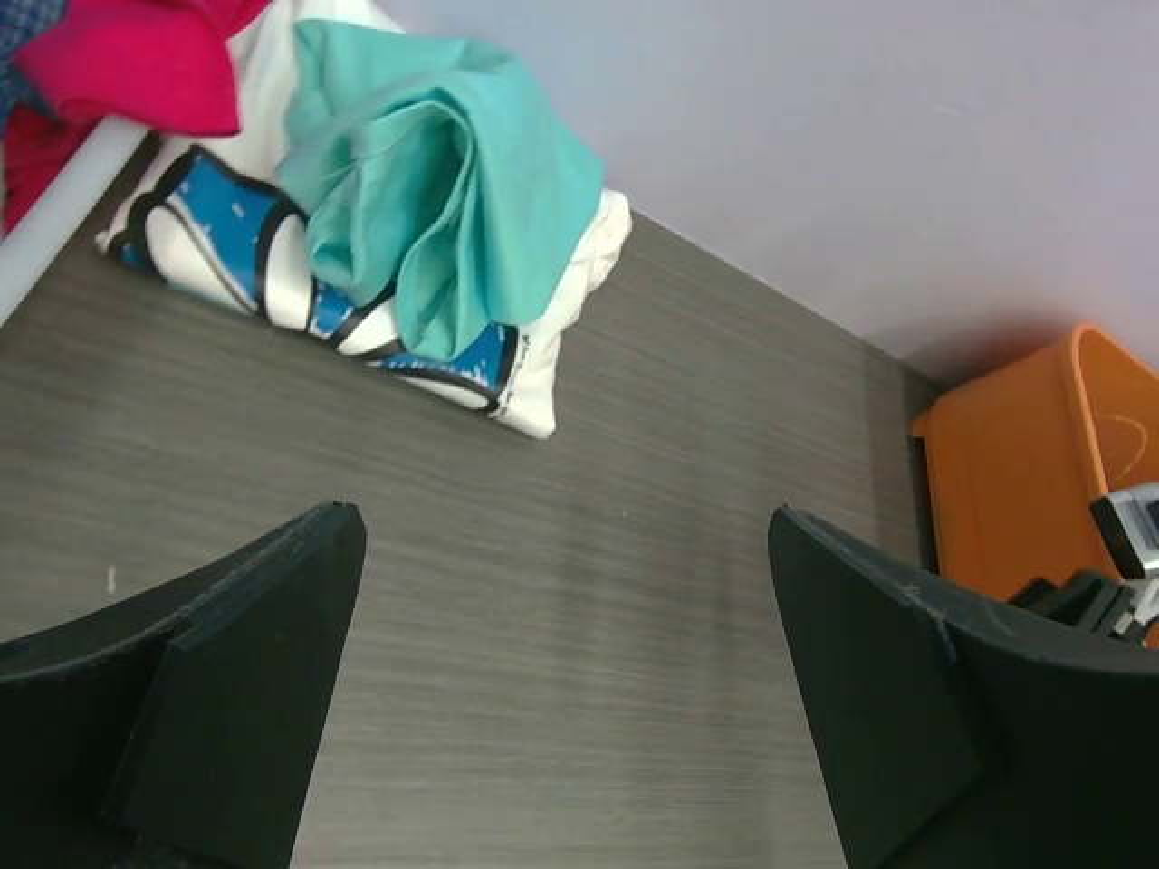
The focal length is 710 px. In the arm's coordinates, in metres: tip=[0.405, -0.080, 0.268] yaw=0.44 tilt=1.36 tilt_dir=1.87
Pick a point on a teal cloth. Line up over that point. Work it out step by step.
Teal cloth: pixel (431, 167)
Where the gripper would land: (279, 661)
Error right in the image: about 0.008 m
Error up in the image: about 0.221 m
Image right, in the arm's axes = (cos(yaw), sin(yaw)) = (cos(0.44), sin(0.44)) = (0.905, 0.426)
Image up, in the arm's axes = (-sin(yaw), cos(yaw)) = (-0.426, 0.905)
Move = error right * image right + error up * image up = 0.008 * (0.905, 0.426) + 0.221 * (-0.426, 0.905) = (-0.087, 0.203) m
Goal = tip + move = (0.405, -0.080) + (-0.087, 0.203) = (0.318, 0.123) m
Length of the move = sqrt((-0.087)^2 + 0.203^2) = 0.221 m
Already lined up (within 0.02 m)? 0.221 >= 0.02, so no
